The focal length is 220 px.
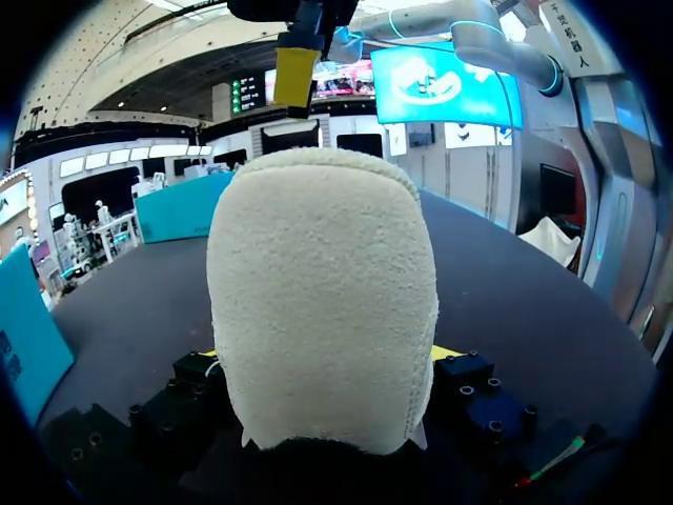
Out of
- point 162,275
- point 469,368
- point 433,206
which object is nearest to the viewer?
point 469,368

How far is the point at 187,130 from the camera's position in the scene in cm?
505.6

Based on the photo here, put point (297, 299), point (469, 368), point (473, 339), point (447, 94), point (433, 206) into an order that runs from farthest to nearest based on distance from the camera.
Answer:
point (447, 94), point (433, 206), point (473, 339), point (469, 368), point (297, 299)

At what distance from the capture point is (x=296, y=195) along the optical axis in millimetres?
41

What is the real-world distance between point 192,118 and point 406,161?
6.571 m

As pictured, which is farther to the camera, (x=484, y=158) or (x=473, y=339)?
(x=484, y=158)

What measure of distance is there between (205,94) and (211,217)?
23.307ft

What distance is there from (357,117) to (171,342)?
6.628 metres

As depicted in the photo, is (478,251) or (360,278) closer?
(360,278)

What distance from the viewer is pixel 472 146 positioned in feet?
10.236

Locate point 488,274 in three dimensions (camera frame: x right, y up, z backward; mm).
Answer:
(189, -20, -226)

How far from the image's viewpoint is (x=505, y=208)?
2649 mm

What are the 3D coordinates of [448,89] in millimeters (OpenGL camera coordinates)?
(749, 1103, -1005)

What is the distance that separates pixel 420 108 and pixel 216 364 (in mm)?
1639

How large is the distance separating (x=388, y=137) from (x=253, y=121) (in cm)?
387.9

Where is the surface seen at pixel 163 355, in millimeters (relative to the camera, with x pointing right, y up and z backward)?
(-147, -83, -135)

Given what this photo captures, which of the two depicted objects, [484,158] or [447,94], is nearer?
[447,94]

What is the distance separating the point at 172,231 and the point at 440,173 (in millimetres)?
5033

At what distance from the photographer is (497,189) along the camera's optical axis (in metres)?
2.743

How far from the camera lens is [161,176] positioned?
14.497 ft

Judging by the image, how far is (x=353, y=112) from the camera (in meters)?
5.288

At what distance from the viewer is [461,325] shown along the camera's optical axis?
15.7 centimetres

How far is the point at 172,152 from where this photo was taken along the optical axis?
15.273 ft
